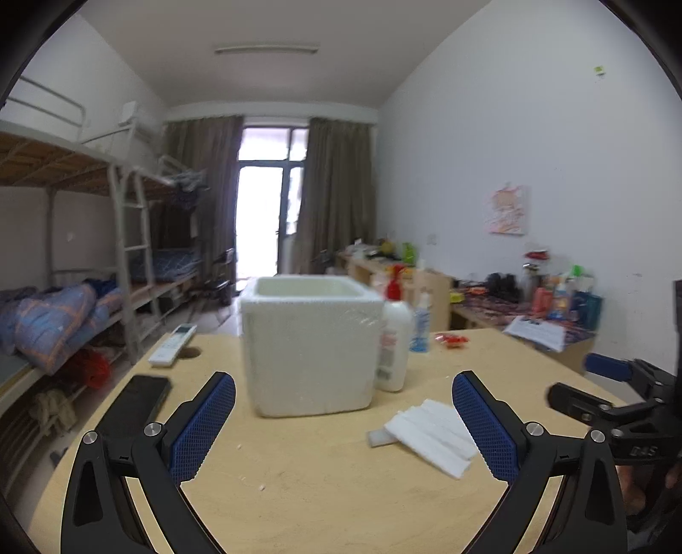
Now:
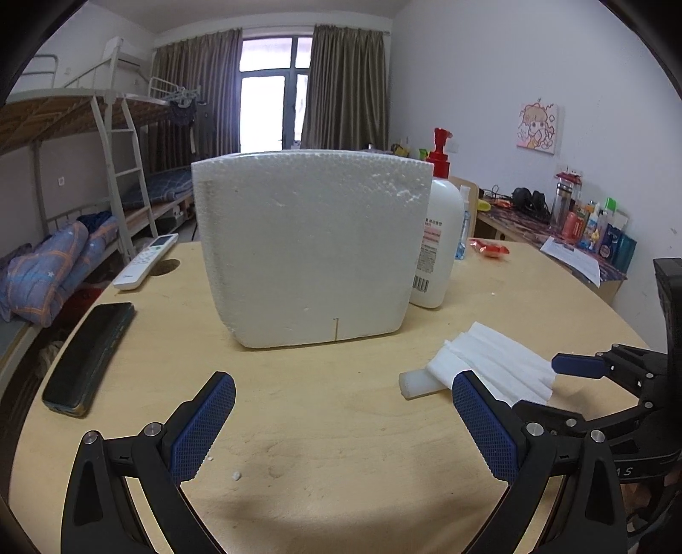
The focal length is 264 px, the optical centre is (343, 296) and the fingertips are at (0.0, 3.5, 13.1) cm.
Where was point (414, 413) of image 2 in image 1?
[376, 457]
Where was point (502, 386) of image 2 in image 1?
[441, 439]
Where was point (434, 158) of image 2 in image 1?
[390, 288]
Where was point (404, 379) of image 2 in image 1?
[369, 435]
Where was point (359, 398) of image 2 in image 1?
[339, 448]
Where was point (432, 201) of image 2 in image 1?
[389, 319]
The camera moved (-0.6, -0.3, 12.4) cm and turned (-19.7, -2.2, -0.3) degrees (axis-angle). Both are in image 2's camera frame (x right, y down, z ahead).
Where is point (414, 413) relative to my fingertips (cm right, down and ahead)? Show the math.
Match in image 1: (376, 457)
Lens distortion: too large to triangulate
Depth by eye ≈ 17.9 cm
Right of the camera ≈ 5.3 cm
Down from the camera ≈ 8.7 cm
From the fingertips = (right, down, depth) − fingertips = (5.3, 8.7, 17.9) − (0.0, 3.5, 13.1) = (5.3, 5.2, 4.8) cm
Would the fingertips close on that exact spot? no
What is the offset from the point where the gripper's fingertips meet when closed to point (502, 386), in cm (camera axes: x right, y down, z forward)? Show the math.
Match in image 1: (441, 439)
Lens distortion: too large to triangulate
Depth by eye ≈ 18.4 cm
Right of the camera ≈ 13.6 cm
Down from the camera ≈ 7.6 cm
From the fingertips = (right, down, depth) − fingertips = (13.6, 7.6, 18.4) − (0.0, 3.5, 13.1) = (13.6, 4.1, 5.3) cm
Would the fingertips close on that exact spot? no
